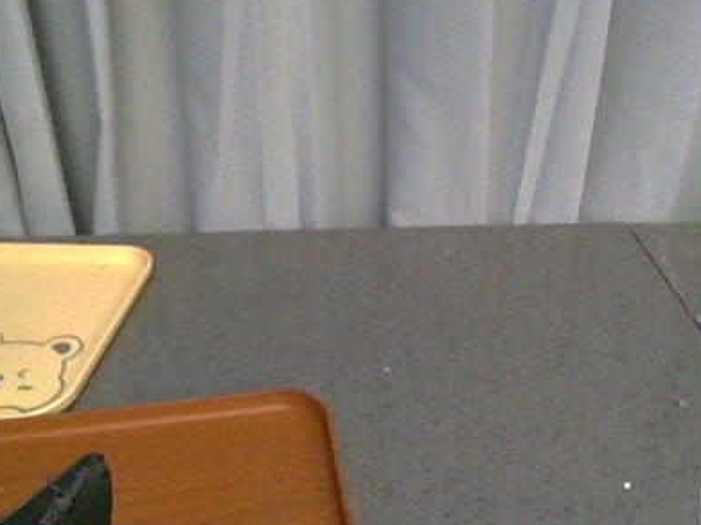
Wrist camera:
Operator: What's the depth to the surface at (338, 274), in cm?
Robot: 62.4
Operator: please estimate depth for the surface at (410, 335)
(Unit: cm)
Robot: 53.9
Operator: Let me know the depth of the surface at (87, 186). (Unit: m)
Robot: 0.686
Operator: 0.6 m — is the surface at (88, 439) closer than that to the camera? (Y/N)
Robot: Y.
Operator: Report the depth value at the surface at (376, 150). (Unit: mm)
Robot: 680
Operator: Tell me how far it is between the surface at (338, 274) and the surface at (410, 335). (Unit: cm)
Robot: 11.1
